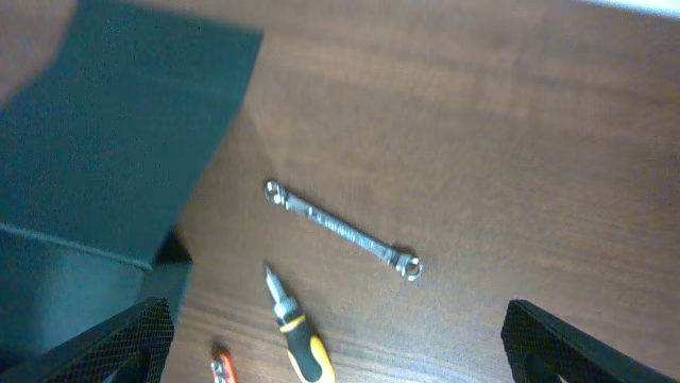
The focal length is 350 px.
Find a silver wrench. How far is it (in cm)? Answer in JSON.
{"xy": [407, 264], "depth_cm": 33.0}
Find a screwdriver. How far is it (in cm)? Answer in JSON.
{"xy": [308, 354], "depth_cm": 29.2}
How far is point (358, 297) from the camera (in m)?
0.327
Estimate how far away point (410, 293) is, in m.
0.327
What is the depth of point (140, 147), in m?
0.303
